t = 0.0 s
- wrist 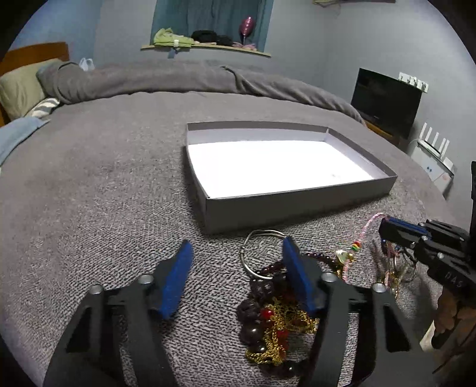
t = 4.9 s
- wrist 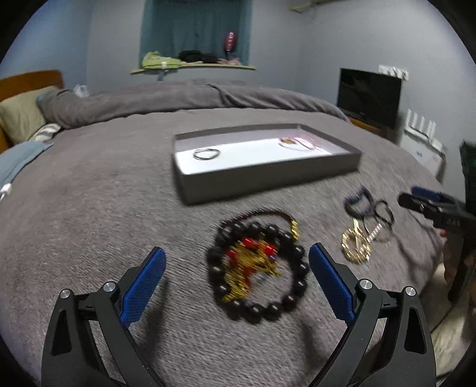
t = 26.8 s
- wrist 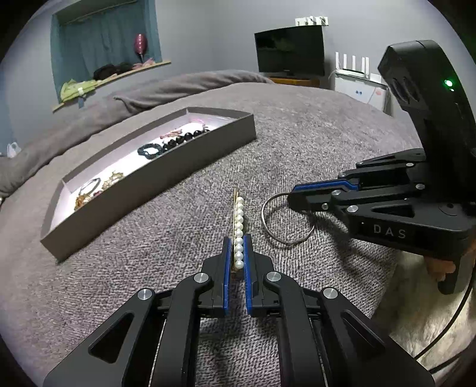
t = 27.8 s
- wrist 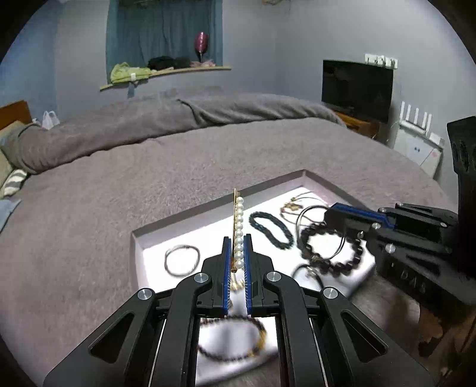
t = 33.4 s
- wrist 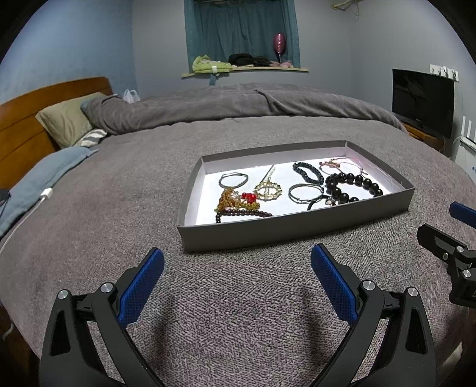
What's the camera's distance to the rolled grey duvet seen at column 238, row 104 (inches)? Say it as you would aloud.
thirty inches
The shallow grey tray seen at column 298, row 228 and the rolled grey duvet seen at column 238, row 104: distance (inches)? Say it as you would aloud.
twenty-nine inches
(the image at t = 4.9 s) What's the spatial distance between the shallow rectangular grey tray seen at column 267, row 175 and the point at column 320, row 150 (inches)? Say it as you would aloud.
eight inches
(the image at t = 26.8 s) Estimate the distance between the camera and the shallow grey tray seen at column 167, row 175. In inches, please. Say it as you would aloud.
seven inches
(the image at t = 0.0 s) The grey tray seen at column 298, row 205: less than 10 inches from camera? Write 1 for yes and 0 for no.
1
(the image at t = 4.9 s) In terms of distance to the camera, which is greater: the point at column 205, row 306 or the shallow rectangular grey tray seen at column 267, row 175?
the shallow rectangular grey tray seen at column 267, row 175
